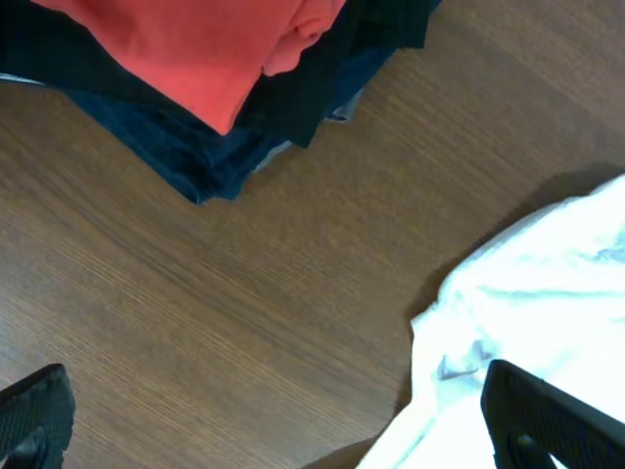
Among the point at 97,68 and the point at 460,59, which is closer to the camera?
the point at 97,68

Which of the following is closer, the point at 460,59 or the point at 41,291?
the point at 41,291

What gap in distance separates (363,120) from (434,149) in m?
0.05

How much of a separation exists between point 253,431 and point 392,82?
0.26m

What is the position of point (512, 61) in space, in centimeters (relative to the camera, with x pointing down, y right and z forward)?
(-12.7, 14.6, 31.9)

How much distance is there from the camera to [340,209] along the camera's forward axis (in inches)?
11.45

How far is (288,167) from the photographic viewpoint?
0.939ft

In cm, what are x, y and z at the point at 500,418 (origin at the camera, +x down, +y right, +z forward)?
(3.9, 4.0, 9.2)

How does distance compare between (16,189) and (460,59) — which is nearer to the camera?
(16,189)

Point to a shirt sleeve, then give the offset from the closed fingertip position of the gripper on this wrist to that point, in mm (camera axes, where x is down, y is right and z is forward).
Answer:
(593, 287), offset (4, 210, 224)

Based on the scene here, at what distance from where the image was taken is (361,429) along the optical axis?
286mm

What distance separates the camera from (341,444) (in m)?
0.28

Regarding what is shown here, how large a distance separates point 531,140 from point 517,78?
0.05 meters

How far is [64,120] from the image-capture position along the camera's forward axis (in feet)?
0.86

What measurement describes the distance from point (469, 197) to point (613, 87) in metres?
0.14

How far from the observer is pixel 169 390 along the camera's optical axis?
0.27m

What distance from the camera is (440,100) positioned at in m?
0.31

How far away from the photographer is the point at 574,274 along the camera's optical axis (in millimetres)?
316
